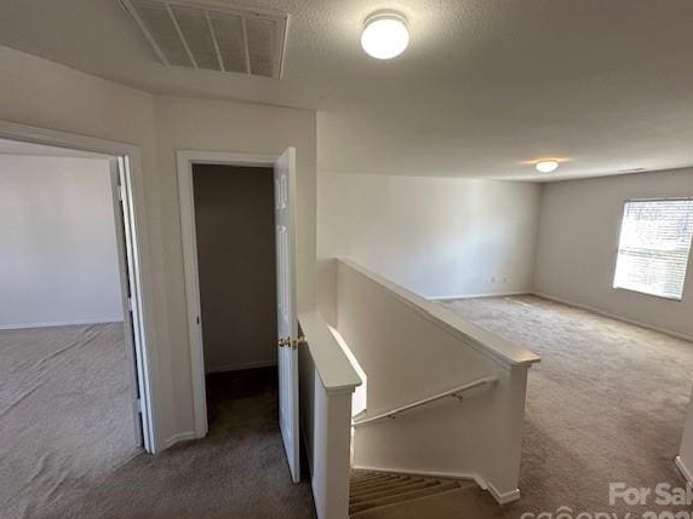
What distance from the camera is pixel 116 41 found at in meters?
1.40

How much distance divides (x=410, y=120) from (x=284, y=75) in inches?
47.4

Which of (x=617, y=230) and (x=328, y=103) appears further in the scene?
(x=617, y=230)

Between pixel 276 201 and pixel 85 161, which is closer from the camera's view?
pixel 276 201

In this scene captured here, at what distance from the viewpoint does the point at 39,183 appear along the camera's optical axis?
177 inches

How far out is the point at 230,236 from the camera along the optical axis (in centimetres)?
349

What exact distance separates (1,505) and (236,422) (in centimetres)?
132

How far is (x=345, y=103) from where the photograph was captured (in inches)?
85.3

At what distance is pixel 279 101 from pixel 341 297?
3657mm

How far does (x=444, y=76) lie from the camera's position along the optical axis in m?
1.73

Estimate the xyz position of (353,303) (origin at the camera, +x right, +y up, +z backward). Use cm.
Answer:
(10, -64, -465)

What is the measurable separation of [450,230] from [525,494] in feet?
17.2

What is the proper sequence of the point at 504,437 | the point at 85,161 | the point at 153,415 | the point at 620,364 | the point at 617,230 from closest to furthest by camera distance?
1. the point at 504,437
2. the point at 153,415
3. the point at 620,364
4. the point at 85,161
5. the point at 617,230

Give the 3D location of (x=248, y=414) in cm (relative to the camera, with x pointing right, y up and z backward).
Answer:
(-83, -133, -268)

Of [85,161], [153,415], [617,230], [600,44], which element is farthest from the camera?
[617,230]

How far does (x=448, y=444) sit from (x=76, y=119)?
3.07 metres

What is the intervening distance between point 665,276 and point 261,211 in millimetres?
6056

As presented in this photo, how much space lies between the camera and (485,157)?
13.6 feet

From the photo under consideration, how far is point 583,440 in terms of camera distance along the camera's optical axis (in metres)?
2.43

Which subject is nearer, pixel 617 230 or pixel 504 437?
pixel 504 437

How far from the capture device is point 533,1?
3.65 feet

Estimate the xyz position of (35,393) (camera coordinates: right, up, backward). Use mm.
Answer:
(-2821, -1222, -2856)

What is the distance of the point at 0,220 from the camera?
14.4 feet
